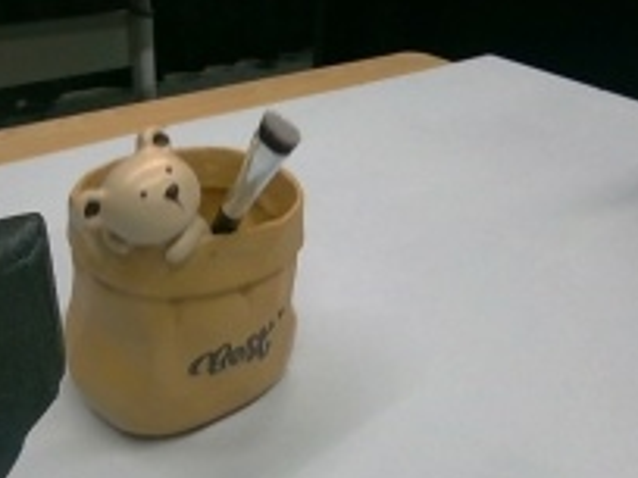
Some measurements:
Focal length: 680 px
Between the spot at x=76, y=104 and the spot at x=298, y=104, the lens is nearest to the spot at x=298, y=104.
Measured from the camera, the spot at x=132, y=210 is 18.1cm away.
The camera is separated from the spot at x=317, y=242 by 36.0cm.
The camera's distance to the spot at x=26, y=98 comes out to 212.4cm.
